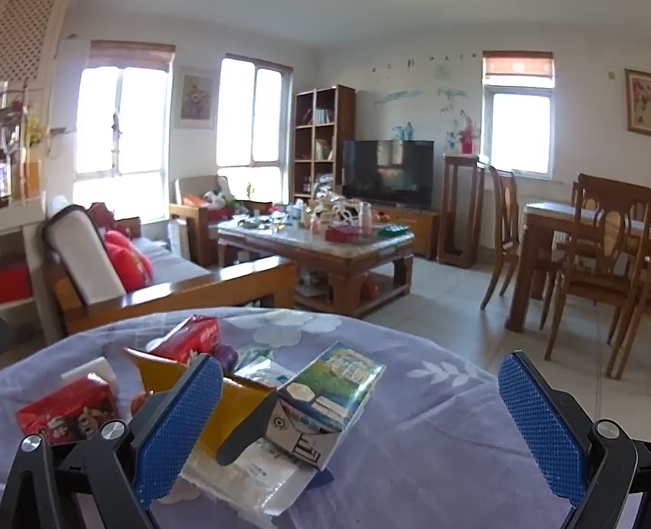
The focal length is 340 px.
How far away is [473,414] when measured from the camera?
23.6 cm

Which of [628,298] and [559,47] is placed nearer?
[628,298]

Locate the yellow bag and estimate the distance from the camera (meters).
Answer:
(236, 408), 0.164 meters

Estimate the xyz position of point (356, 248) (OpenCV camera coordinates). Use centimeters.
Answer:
(17.5, -8.9, 190.3)

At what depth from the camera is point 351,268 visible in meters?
1.782

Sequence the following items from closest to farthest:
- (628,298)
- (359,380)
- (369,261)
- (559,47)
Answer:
1. (359,380)
2. (628,298)
3. (369,261)
4. (559,47)

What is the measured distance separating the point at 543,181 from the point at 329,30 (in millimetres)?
3022

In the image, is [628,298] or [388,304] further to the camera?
[388,304]

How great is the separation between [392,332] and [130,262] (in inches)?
37.15

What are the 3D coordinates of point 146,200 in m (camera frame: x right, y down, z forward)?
(-1.810, -0.640, 3.056)

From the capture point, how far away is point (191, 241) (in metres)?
2.864

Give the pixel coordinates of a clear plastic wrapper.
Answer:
(245, 480)

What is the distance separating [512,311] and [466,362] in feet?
5.827

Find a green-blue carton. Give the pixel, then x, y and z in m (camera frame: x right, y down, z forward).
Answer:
(327, 398), at (0.000, 0.075, 0.181)

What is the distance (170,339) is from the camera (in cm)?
25.0

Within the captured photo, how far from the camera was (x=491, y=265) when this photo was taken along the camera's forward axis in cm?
304.8

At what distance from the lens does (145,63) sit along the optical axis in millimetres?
2641

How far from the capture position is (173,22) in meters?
2.666

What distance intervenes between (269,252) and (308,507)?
202.9 centimetres

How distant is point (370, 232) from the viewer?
6.976 feet
